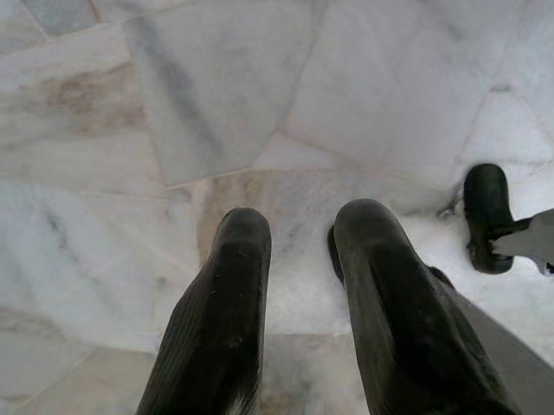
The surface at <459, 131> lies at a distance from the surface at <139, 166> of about 58.0 centimetres.
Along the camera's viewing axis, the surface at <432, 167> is 61.9 centimetres out.
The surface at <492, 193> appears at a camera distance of 59.4 centimetres.
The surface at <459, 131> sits 60.8 centimetres from the camera.
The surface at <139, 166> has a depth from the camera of 66.1 centimetres.
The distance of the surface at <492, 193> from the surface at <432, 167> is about 10.7 centimetres.
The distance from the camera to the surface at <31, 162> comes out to 68.1 centimetres.
